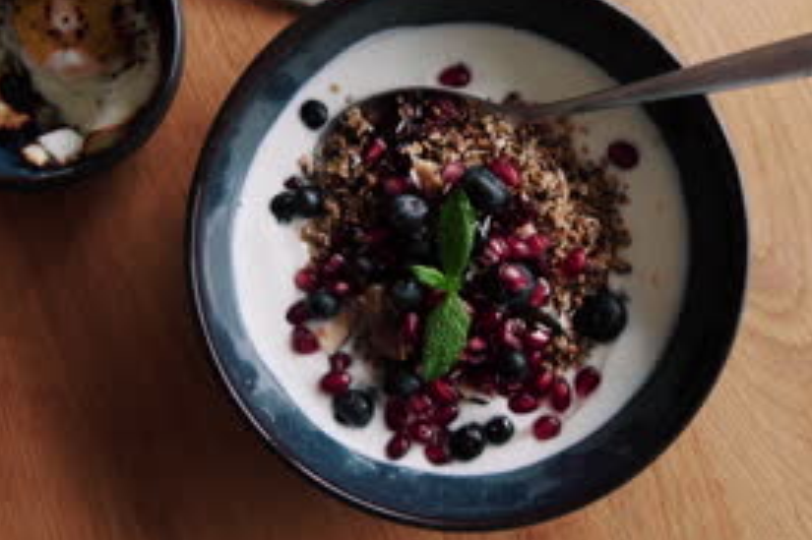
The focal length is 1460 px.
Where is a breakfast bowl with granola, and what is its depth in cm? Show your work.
Location: (462, 249)
Edges: (308, 13), (615, 485)
Span in pixels = sqrt((615 - 308)^2 + (485 - 13)^2) = 563 px
True span: about 17.6 cm
Depth = focal length * true span / span in pixels = 1460 * 17.6 / 563 = 45.6 cm
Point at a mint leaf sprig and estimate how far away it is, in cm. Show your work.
Location: (447, 281)
Edges: (438, 376), (459, 190)
Span in pixels = sqrt((459 - 438)^2 + (376 - 190)^2) = 187 px
True span: about 5.6 cm
Depth = focal length * true span / span in pixels = 1460 * 5.6 / 187 = 43.7 cm
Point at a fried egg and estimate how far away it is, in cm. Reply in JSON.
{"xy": [57, 51], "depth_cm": 47.2}
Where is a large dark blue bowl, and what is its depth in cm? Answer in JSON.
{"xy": [704, 249], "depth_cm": 45.5}
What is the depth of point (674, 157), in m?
0.46
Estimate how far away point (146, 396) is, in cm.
47.1
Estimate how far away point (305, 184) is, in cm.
46.0
